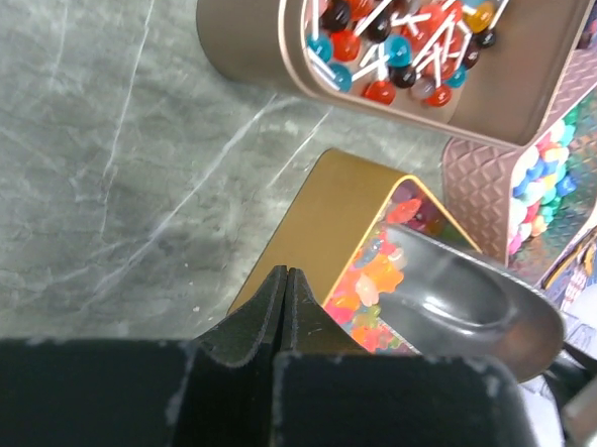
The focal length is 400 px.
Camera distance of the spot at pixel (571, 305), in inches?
28.3 in
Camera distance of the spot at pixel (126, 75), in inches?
5.4 in
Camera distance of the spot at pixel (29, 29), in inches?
4.6 in
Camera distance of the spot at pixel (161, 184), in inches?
6.3 in
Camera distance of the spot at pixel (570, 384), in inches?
9.7 in
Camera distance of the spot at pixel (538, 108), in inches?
8.6 in
